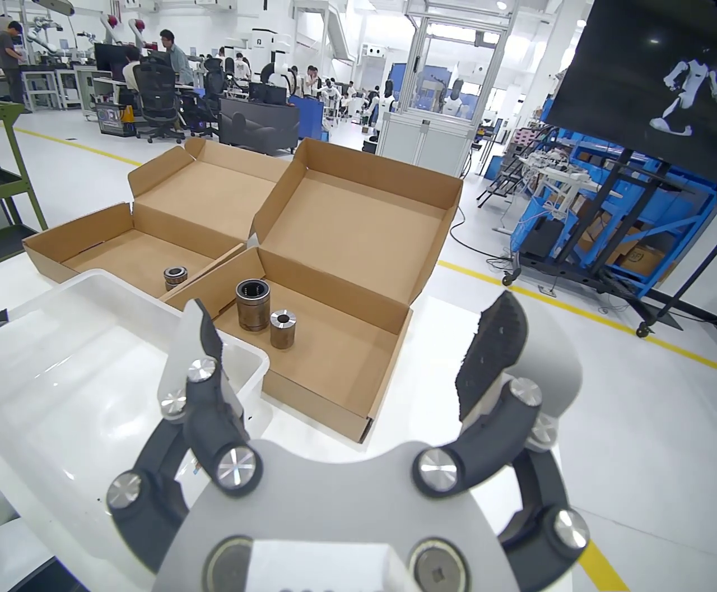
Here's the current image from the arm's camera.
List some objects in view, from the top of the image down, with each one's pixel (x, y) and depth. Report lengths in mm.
1. black monitor: [112, 58]; 2655 mm
2. black monitor: [163, 58]; 2724 mm
3. black office chair: [215, 83]; 2951 mm
4. black office chair: [159, 100]; 2677 mm
5. humanoid robot: [452, 104]; 2405 mm
6. open cardboard box: [195, 204]; 576 mm
7. open cardboard box: [349, 239]; 492 mm
8. metal cylinder: [173, 276]; 457 mm
9. metal cylinder: [252, 296]; 434 mm
10. metal cylinder: [283, 322]; 411 mm

